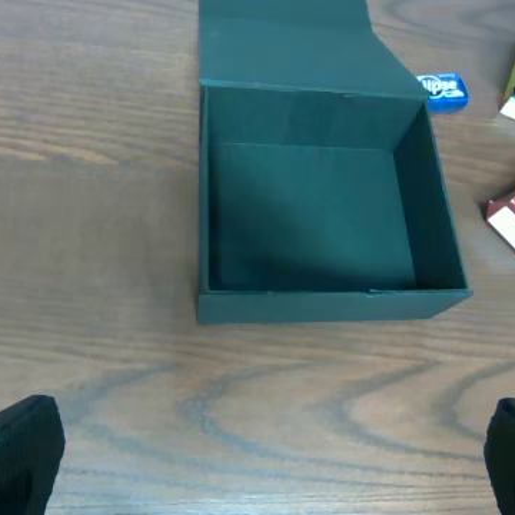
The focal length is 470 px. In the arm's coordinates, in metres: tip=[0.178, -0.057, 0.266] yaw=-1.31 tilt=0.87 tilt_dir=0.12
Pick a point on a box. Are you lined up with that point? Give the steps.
Box: at (329, 242)
Spot straight below the gripper: (207, 447)
Gap right in the picture ≈ 0.100 m
Gap up in the picture ≈ 0.175 m
Picture right, in the arm's axes = (cos(yaw), sin(yaw)) = (cos(-1.31), sin(-1.31)) = (0.258, -0.966)
Picture up, in the arm's axes = (-sin(yaw), cos(yaw)) = (0.966, 0.258)
Move = gap right × picture right + gap up × picture up = 0.100 × (0.258, -0.966) + 0.175 × (0.966, 0.258) = (0.195, -0.051) m
New position = tip + move = (0.178, -0.057) + (0.195, -0.051) = (0.373, -0.108) m
Distance to move = √(0.195² + (-0.051)²) = 0.202 m
Lined up (within 0.02 m)? 0.202 ≥ 0.02, so no
